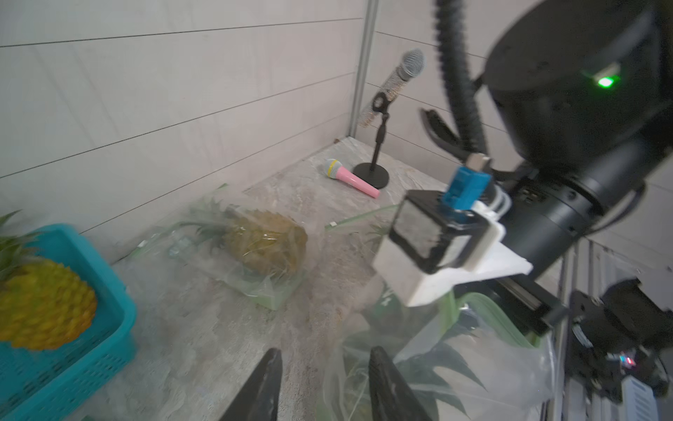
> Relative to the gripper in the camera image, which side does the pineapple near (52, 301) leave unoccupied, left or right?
Right.
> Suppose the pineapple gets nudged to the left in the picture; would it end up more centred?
No.
